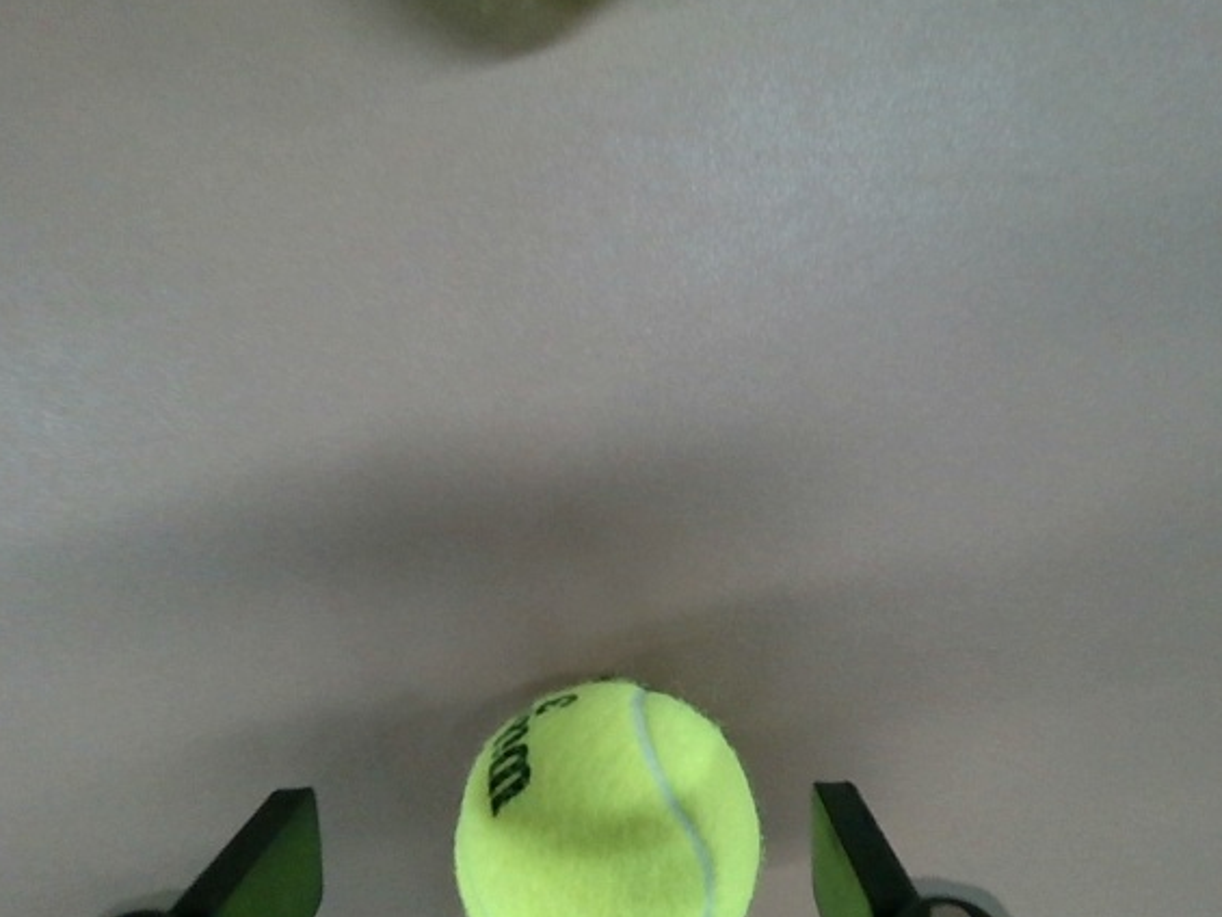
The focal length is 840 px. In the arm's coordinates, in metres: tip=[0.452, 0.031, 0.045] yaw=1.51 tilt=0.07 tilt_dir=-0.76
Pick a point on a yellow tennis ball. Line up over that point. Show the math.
Yellow tennis ball: at (608, 827)
Spot straight below the gripper: (565, 801)
Error right in the picture ≈ 0.008 m
Error up in the picture ≈ -0.004 m
Picture right, in the arm's axes = (cos(yaw), sin(yaw)) = (cos(1.51), sin(1.51)) = (0.061, 0.998)
Picture up, in the arm's axes = (-sin(yaw), cos(yaw)) = (-0.998, 0.061)
Move = error right · picture right + error up · picture up = 0.008 · (0.061, 0.998) + (-0.004) · (-0.998, 0.061) = (0.004, 0.008) m
Target = tip + move = (0.452, 0.031) + (0.004, 0.008) = (0.456, 0.039) m
Distance to move = √(0.004² + 0.008²) = 0.009 m
Already lined up (within 0.02 m)? 0.009 < 0.02, so yes
